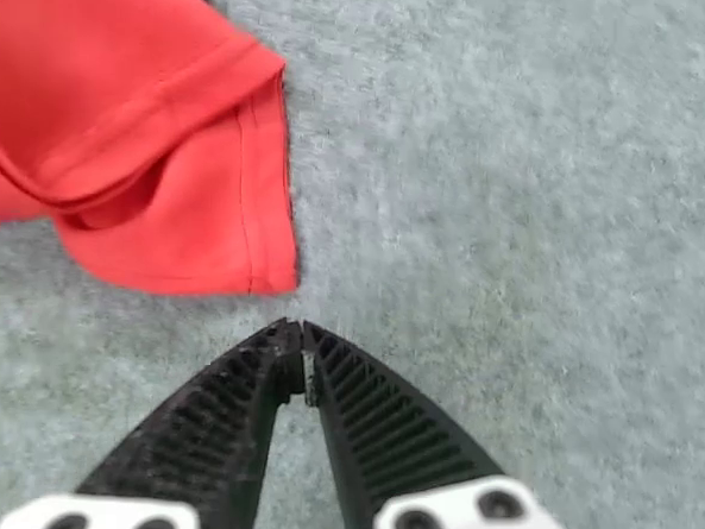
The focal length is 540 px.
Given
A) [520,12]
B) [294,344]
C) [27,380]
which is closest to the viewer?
[294,344]

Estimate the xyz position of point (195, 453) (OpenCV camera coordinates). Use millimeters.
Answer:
(-26, 31, 89)

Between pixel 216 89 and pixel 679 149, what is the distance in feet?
0.715

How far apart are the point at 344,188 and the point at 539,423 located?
4.57 inches

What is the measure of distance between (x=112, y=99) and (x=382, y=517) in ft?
0.472

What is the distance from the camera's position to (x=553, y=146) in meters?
0.241

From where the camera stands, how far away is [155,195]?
6.68 inches

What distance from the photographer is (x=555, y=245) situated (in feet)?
0.752

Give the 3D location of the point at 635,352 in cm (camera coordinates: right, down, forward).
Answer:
(11.7, 3.6, 22.8)

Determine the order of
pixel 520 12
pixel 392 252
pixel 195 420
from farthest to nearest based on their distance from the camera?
pixel 520 12
pixel 392 252
pixel 195 420

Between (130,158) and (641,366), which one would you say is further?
(641,366)

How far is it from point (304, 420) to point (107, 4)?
14.1 centimetres

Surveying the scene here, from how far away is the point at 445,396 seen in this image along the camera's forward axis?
0.200 m

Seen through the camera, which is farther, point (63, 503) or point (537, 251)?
point (537, 251)

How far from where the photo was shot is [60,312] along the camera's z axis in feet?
0.558

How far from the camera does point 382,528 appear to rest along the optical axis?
7.4cm

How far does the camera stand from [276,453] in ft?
0.582

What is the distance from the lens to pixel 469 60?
239 mm

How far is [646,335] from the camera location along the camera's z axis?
23.1 centimetres

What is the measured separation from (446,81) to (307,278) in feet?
0.352

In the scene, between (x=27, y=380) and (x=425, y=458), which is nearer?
(x=425, y=458)

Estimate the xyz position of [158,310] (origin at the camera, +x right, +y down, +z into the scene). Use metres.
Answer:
(-0.064, 0.015, 0.178)

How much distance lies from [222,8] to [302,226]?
0.093 meters
